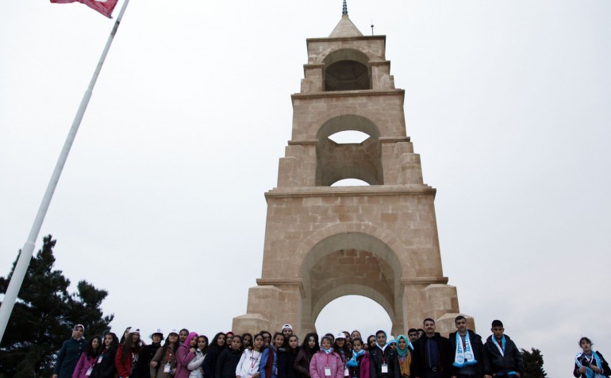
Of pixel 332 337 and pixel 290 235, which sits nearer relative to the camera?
pixel 332 337

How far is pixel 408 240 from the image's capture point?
1184cm

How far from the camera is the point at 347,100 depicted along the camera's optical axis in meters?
15.7

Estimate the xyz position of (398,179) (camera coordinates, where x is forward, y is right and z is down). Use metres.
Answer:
(13.58, 2.99, -0.32)

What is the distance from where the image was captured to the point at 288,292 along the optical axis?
11.4 meters

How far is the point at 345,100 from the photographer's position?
15673 millimetres

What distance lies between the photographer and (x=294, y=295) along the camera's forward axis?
1132 centimetres

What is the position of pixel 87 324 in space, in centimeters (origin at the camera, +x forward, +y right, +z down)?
(2418, -1231, 765)

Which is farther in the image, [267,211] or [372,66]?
[372,66]

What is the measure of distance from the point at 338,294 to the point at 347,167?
5150 millimetres

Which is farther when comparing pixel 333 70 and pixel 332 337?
pixel 333 70

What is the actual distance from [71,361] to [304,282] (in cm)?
613

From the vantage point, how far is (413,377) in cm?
749

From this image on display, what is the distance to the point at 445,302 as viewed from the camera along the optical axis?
10400 mm

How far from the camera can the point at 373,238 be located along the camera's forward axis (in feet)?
39.6

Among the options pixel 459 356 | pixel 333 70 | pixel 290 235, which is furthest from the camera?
pixel 333 70

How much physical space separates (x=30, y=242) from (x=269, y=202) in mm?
6617

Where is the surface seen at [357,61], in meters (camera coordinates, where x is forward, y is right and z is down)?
(18.09, 2.23, -5.44)

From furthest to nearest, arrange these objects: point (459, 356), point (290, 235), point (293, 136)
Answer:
point (293, 136) → point (290, 235) → point (459, 356)

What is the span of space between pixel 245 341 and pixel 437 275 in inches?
221

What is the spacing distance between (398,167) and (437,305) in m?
4.88

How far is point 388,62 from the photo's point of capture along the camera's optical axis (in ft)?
54.8

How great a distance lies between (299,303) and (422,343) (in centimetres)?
435
